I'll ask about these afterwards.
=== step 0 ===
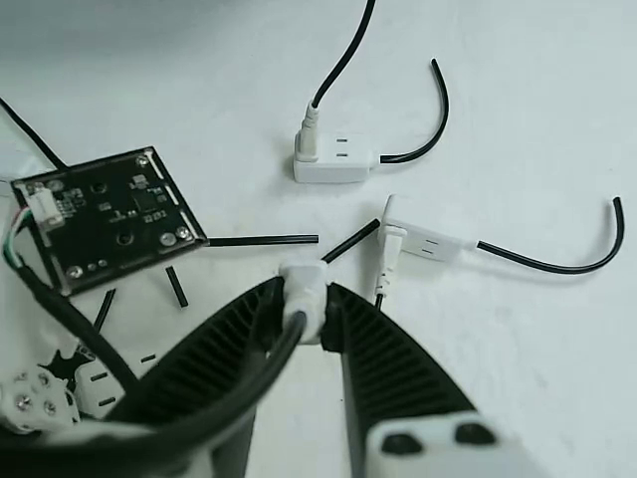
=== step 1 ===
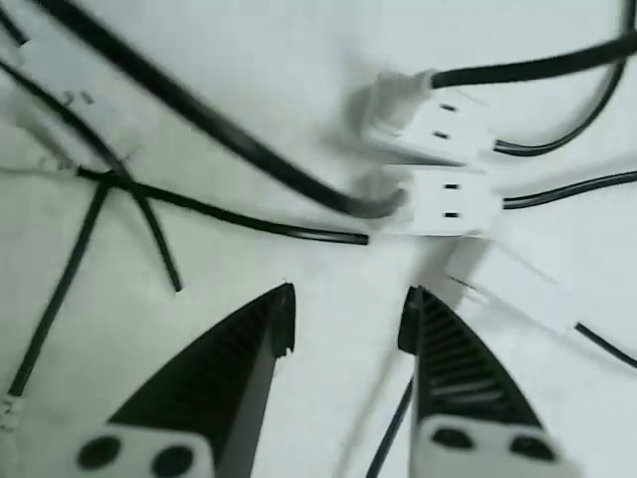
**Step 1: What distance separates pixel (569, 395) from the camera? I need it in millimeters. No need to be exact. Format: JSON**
{"estimate_mm": 211}

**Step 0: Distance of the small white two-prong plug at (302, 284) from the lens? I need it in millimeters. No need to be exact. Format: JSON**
{"estimate_mm": 129}

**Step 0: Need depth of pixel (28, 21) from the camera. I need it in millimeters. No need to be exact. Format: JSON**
{"estimate_mm": 403}

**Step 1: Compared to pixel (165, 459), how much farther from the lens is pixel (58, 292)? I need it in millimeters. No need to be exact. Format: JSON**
{"estimate_mm": 124}

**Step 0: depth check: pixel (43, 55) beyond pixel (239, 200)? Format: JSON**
{"estimate": true}

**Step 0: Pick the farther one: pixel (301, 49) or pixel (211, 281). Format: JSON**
{"estimate": "pixel (301, 49)"}

